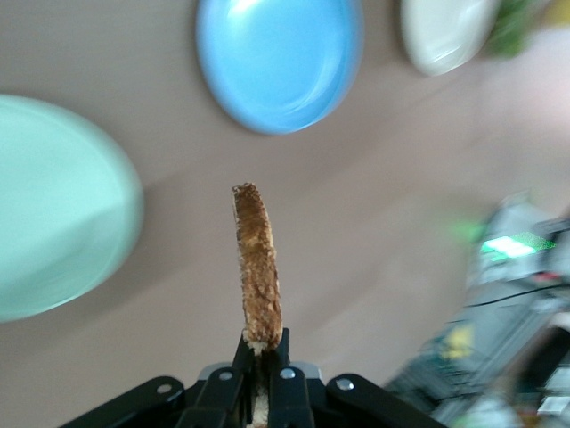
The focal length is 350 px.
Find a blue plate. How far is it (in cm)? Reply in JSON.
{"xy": [280, 60], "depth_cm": 40.4}
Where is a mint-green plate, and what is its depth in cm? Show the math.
Position in the image: (72, 195)
Edge pixels: (71, 112), (71, 299)
Size in the image = 299 - 112 = 187 px
Real size ~ 18.5 cm
Distance from the camera = focal length * real size / size in the image = 350 * 18.5 / 187 = 34.6 cm
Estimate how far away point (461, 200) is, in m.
0.78
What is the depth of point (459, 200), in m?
0.77
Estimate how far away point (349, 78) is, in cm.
47.1
